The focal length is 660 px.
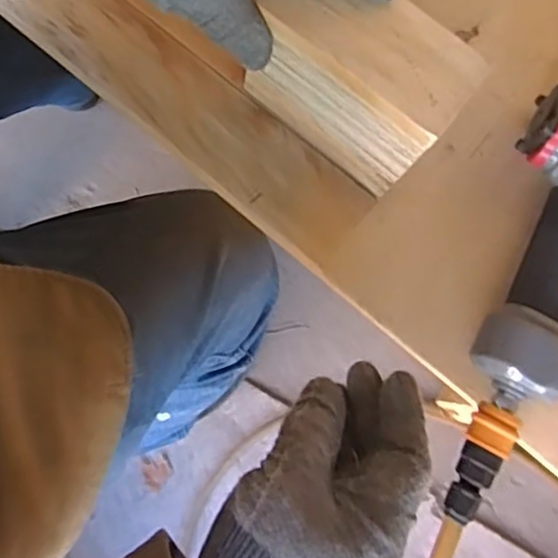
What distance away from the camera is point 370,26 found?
339 mm

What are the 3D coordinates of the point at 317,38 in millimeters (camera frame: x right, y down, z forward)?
(21, -127, 334)

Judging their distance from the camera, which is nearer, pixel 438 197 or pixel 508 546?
pixel 438 197

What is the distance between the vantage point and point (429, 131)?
33.5 cm

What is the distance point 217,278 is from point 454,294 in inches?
7.30

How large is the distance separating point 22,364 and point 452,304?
28.9 cm

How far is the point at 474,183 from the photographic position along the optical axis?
0.462m

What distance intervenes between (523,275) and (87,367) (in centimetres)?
29.7

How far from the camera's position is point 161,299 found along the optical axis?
517 millimetres

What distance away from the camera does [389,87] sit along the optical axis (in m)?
0.335

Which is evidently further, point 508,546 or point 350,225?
point 508,546

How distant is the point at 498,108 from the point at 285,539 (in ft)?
1.036

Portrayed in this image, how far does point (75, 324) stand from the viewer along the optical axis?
0.474 m

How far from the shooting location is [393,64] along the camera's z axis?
1.105 feet

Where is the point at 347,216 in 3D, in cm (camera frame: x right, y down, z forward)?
(4.4, -4.3, 43.3)

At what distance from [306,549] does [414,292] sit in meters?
0.192

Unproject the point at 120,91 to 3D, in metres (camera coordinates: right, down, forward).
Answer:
(-0.106, -0.126, 0.423)

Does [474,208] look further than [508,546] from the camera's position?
No

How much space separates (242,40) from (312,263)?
15.5 cm

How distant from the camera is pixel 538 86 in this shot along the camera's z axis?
1.548ft

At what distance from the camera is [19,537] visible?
424 millimetres
